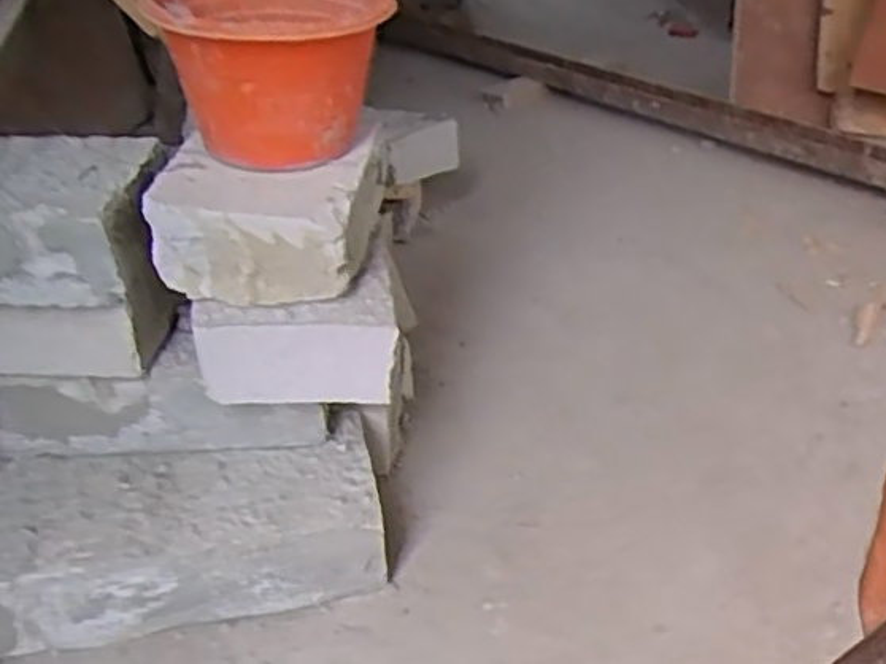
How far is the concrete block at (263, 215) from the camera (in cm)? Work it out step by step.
Endpoints: (142, 208), (380, 208)
Physical span: about 24.9 cm
Span in pixels = 380 - 142 = 238 px
Focal length: about 930 px
Distance = focal length * physical span / span in pixels = 930 * 24.9 / 238 = 97.3 cm
